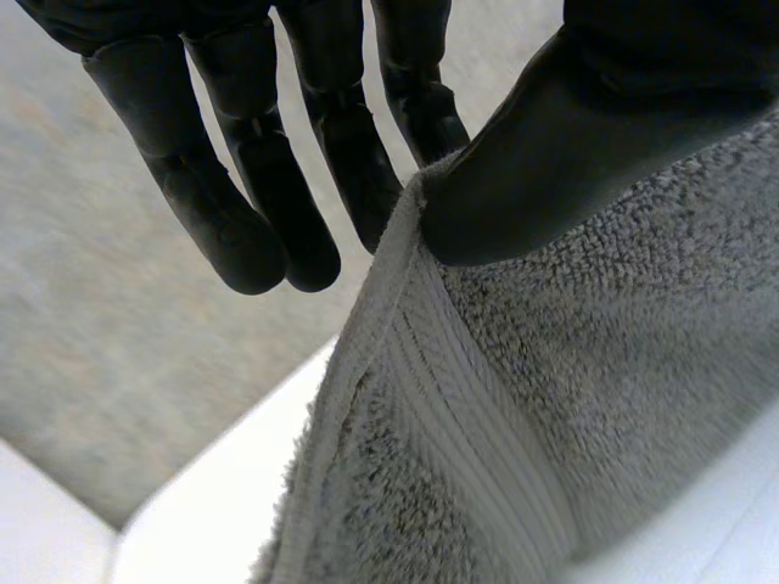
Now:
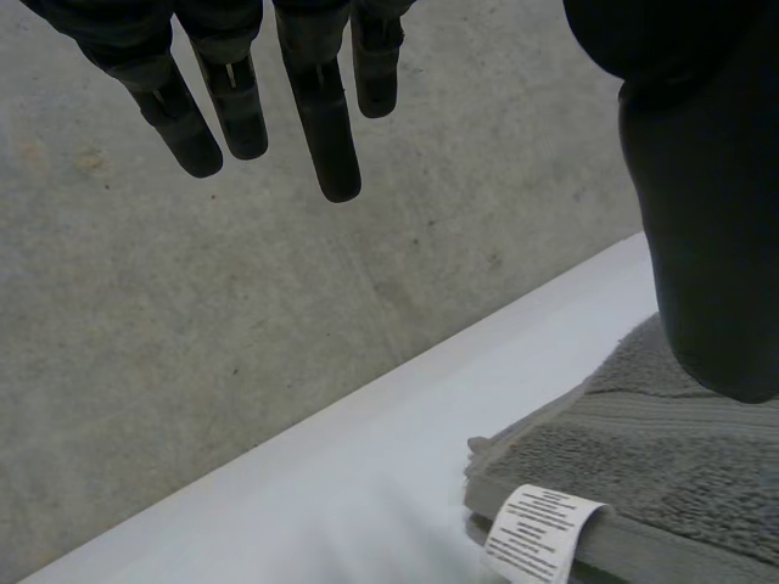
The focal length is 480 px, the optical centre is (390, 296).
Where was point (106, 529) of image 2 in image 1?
[209, 444]
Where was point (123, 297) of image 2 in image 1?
[164, 242]
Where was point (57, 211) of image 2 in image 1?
[75, 167]
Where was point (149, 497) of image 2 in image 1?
[237, 412]
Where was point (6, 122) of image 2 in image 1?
out of view
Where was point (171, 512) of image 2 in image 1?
[267, 421]
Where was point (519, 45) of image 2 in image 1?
out of view
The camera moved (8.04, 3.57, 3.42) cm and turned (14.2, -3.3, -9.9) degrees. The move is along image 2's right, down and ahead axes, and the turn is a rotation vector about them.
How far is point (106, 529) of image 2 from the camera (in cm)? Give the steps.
Match in image 1: (209, 444)
Lens distortion: small
Without the rotation = (209, 444) rotated by (-14.2, 3.3, 9.9) degrees = (187, 546)
Parallax in x = 187 - 106 = 81 px
Pixels from centre = 187 - 390 = -203 px
Depth = (focal length · move right - pixels from centre · move ahead) / parallax = (480 · 8.04 - (-203) · 3.42) / 81 = (3859.2 - (-694.26)) / 81 = 4553.46 / 81 = 56.2 cm
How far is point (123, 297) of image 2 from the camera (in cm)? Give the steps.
Match in image 1: (164, 242)
Lens distortion: small
Without the rotation = (164, 242) rotated by (-14.2, 3.3, 9.9) degrees = (200, 326)
Parallax in x = 200 - 123 = 77 px
Pixels from centre = 200 - 390 = -190 px
Depth = (focal length · move right - pixels from centre · move ahead) / parallax = (480 · 8.04 - (-190) · 3.42) / 77 = (3859.2 - (-649.8)) / 77 = 4509 / 77 = 58.6 cm
